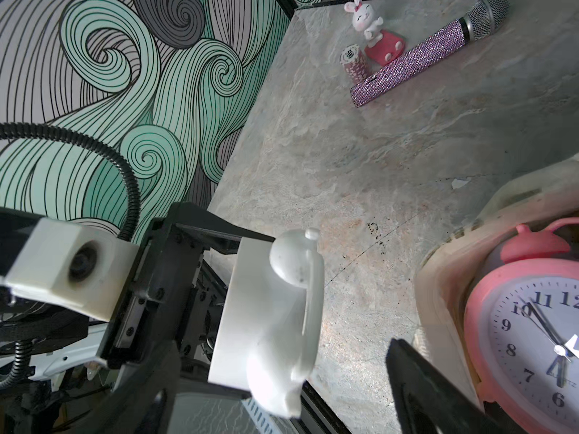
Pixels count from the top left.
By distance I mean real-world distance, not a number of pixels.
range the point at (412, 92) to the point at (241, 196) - 435mm.
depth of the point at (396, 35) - 497mm.
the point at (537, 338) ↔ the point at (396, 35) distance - 532mm.
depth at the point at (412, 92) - 449mm.
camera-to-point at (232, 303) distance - 122mm.
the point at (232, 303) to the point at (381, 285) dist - 342mm.
